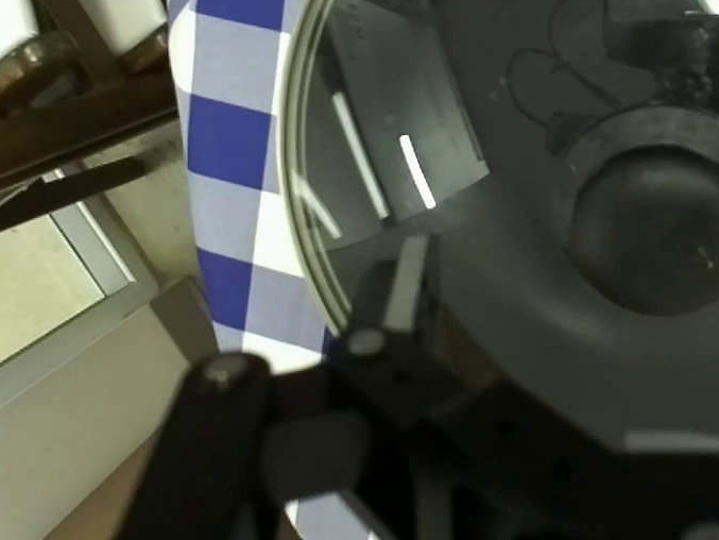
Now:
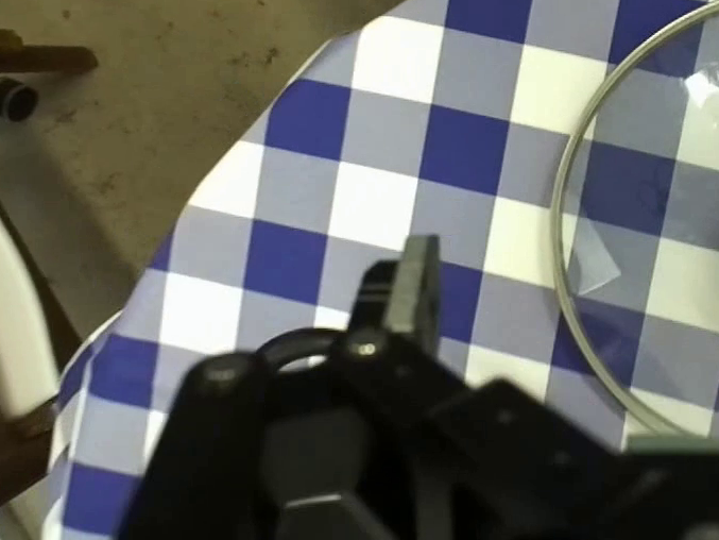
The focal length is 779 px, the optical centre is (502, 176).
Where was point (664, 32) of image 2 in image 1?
out of view
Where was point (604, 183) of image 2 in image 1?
out of view
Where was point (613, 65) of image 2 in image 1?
out of view
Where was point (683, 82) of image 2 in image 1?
out of view
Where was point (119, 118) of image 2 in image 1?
out of view
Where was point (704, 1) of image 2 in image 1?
out of view
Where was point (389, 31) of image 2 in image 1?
out of view
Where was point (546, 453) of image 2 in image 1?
on the gripper
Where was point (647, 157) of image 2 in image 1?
out of view
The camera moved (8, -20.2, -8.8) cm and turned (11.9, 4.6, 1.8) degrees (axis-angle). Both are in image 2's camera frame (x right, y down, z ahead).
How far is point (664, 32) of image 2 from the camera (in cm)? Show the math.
In image 1: out of view, so can't triangulate
Depth ≈ 39.7 cm
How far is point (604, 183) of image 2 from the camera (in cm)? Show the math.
In image 1: out of view, so can't triangulate
Depth ≈ 41.6 cm
